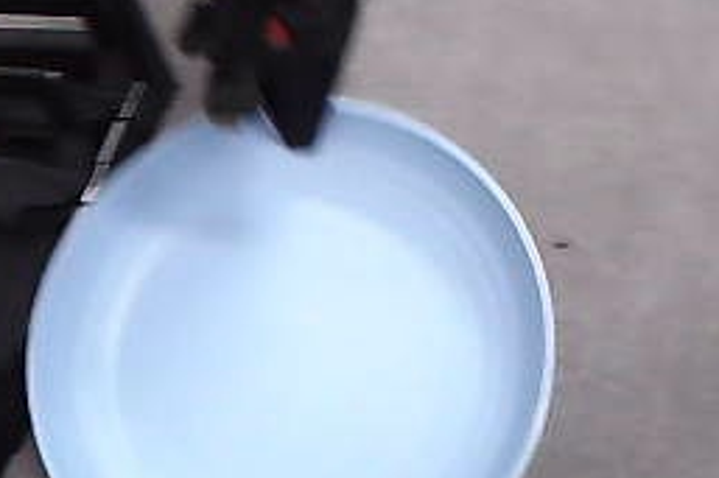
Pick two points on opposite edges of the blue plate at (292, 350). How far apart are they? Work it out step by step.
Real size ≈ 20.9 cm
Opposite edges: (33, 404), (553, 325)
Apparent size = √((553 - 33)² + (404 - 325)²) = 526 px
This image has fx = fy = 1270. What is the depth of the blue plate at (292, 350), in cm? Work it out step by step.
Distance from the camera = focal length · real size / apparent size = 1270 · 20.9 / 526 = 50.5 cm
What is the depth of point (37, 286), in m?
0.559
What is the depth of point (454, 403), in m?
0.485
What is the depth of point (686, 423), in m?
0.458
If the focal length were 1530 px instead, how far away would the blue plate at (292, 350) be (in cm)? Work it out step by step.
Distance from the camera = focal length · real size / apparent size = 1530 · 20.9 / 526 = 60.8 cm
